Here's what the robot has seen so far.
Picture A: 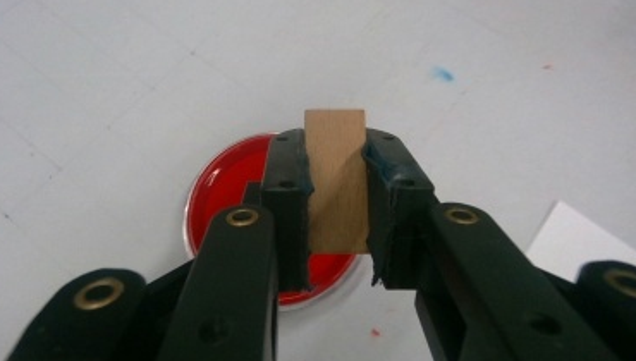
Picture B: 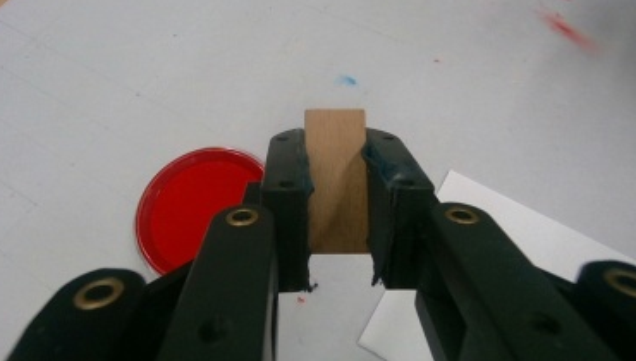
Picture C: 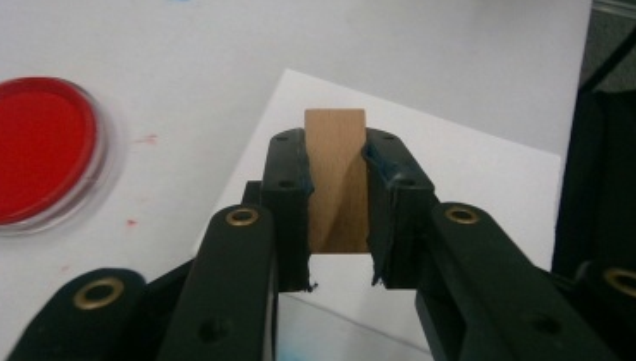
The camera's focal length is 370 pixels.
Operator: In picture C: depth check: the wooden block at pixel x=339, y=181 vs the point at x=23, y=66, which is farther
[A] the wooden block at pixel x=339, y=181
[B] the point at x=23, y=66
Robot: [B] the point at x=23, y=66
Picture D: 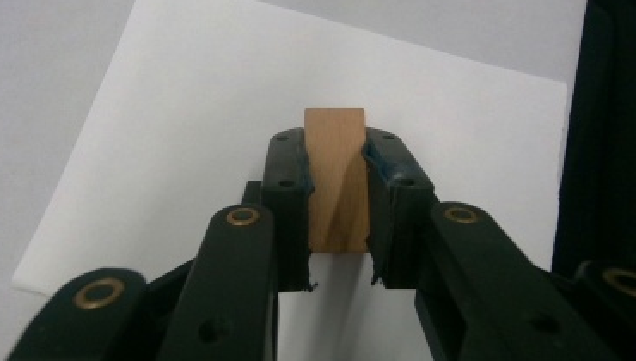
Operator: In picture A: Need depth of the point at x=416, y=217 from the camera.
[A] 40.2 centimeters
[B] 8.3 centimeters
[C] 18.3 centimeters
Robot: [B] 8.3 centimeters
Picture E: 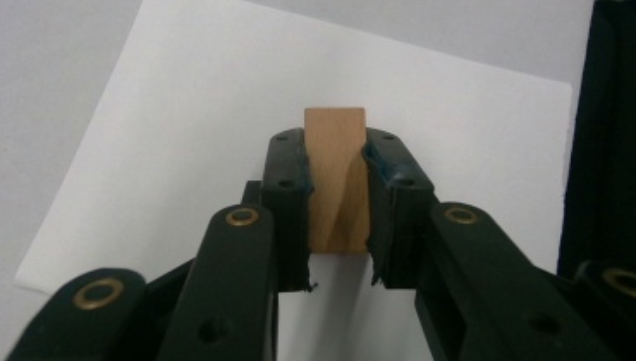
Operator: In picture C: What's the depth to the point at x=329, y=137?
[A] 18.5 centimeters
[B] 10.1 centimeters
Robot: [B] 10.1 centimeters
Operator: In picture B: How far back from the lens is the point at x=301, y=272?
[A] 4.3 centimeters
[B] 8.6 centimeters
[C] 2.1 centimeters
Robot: [B] 8.6 centimeters
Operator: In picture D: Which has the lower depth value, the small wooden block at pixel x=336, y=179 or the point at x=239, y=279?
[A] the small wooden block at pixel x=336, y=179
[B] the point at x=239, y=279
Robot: [B] the point at x=239, y=279
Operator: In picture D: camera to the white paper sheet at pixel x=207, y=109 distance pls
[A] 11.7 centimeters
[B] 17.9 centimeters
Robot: [A] 11.7 centimeters
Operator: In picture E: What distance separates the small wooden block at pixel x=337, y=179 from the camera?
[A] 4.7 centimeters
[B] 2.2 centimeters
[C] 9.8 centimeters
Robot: [C] 9.8 centimeters
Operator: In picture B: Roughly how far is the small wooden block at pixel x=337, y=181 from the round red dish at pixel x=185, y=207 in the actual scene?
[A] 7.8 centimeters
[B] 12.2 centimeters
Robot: [B] 12.2 centimeters
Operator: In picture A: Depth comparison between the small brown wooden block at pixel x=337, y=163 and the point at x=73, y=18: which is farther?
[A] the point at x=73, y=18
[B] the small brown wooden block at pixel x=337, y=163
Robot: [A] the point at x=73, y=18
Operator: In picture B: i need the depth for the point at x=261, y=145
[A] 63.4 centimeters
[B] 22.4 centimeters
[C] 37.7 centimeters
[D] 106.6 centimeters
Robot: [B] 22.4 centimeters
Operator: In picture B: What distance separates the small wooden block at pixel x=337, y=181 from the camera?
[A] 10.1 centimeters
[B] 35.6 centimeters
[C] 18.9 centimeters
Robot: [A] 10.1 centimeters
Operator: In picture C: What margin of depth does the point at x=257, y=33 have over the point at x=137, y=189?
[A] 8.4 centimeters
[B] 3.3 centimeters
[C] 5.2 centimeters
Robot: [B] 3.3 centimeters
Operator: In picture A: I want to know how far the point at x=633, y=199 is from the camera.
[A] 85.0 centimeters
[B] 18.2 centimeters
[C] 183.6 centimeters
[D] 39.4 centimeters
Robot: [B] 18.2 centimeters
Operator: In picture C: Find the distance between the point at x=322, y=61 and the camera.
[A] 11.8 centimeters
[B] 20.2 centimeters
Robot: [B] 20.2 centimeters
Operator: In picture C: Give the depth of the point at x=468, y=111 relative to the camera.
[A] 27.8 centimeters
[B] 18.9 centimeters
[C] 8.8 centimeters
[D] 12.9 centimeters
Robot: [B] 18.9 centimeters
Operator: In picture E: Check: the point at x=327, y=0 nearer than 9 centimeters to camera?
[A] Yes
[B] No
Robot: [B] No
